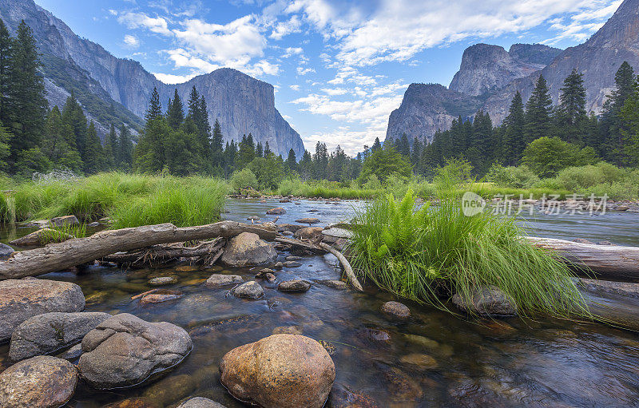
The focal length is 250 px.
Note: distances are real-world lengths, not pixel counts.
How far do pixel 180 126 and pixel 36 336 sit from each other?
58.5 m

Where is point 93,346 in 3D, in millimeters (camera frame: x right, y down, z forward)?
(-1792, 1129, 1971)

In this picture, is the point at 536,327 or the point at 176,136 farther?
the point at 176,136

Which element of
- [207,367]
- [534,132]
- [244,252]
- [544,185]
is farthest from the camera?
[534,132]

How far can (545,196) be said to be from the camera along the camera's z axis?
76.6ft

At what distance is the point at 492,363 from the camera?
227cm

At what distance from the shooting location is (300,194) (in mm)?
29719

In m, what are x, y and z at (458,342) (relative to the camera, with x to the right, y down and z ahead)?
(1.45, 1.44, 2.58)

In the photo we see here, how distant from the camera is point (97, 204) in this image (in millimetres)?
8461

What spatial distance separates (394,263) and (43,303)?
418cm

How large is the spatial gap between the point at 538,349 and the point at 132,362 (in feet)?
12.0

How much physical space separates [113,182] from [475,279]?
11.3m

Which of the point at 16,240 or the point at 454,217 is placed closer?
the point at 454,217

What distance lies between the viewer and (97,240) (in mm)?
3635

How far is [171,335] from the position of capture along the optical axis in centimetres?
228

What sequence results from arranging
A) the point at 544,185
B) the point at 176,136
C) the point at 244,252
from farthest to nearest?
the point at 176,136
the point at 544,185
the point at 244,252

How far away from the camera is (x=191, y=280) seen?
4.04 metres

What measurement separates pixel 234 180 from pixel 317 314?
33657 mm

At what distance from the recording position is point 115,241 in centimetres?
376

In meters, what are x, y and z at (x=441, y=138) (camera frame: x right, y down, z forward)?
(36.87, -19.82, 75.12)

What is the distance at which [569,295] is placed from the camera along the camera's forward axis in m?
3.26

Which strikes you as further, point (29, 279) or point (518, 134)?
point (518, 134)

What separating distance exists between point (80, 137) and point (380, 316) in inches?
3031
